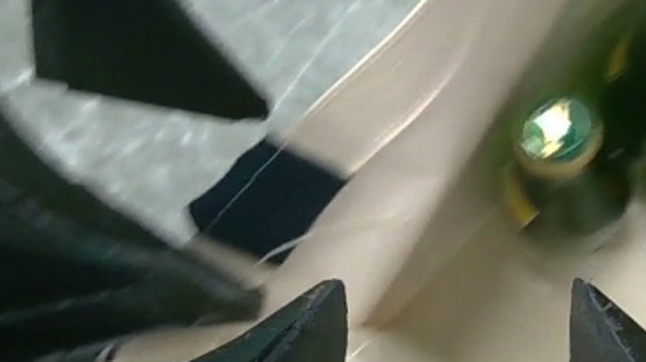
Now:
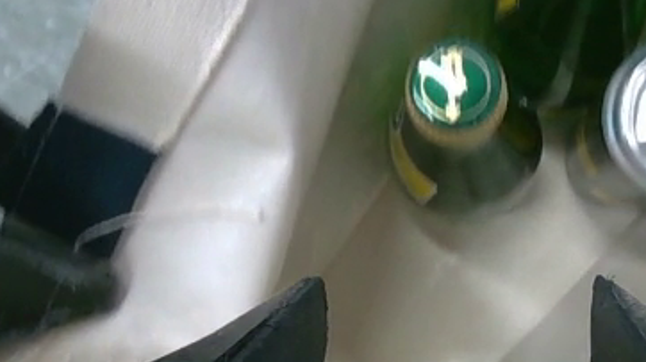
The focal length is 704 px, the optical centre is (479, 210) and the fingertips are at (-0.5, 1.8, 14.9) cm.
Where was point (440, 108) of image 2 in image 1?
[543, 146]
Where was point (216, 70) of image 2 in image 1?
[416, 118]
